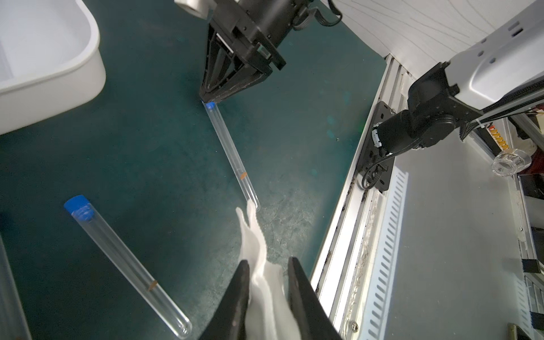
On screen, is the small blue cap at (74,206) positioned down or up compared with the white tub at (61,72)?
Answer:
Down
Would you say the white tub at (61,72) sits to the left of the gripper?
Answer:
Yes
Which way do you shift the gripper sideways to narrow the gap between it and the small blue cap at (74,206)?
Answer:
Left
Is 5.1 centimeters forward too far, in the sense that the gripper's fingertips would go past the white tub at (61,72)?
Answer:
No
